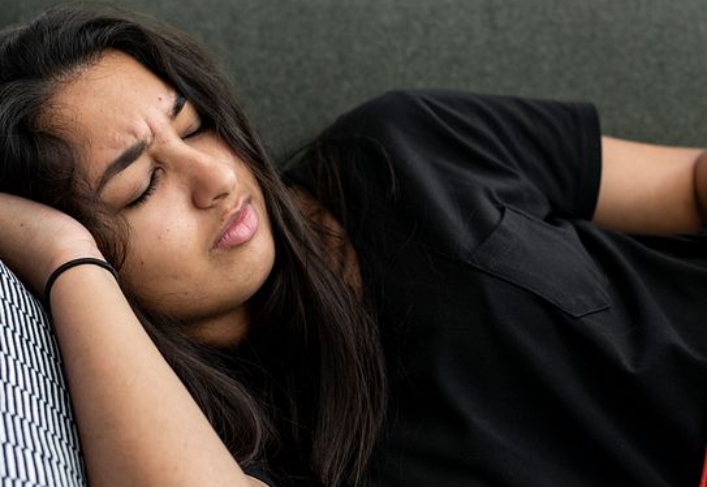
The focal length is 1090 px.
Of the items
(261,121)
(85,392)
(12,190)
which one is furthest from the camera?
(261,121)

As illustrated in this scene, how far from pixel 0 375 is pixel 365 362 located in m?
0.38

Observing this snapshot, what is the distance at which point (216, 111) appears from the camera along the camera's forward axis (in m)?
1.14

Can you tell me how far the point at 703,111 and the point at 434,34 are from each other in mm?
354

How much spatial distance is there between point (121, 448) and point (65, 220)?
25 centimetres

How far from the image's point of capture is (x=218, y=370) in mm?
1100

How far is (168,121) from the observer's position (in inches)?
42.2

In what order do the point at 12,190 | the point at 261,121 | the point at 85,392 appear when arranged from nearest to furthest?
the point at 85,392, the point at 12,190, the point at 261,121

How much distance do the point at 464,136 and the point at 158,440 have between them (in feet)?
1.71

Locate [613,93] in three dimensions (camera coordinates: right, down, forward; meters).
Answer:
(0.33, -0.19, 1.37)

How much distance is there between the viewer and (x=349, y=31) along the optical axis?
1.39 metres

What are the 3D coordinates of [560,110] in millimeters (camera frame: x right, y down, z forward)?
(243, -157, 1268)

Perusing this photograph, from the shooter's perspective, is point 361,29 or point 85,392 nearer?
point 85,392

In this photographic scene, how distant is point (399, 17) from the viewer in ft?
4.58

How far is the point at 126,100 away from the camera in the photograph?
3.48ft

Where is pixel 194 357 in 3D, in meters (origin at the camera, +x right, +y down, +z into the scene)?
(-0.16, 0.11, 1.08)

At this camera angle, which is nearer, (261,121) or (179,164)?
(179,164)

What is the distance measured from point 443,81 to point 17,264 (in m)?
0.60

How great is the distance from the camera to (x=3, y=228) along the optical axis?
1043 millimetres

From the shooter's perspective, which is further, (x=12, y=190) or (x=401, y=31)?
(x=401, y=31)

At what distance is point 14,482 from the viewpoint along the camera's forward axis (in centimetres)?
82

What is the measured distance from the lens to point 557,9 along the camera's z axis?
1.39 metres

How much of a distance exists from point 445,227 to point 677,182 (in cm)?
32
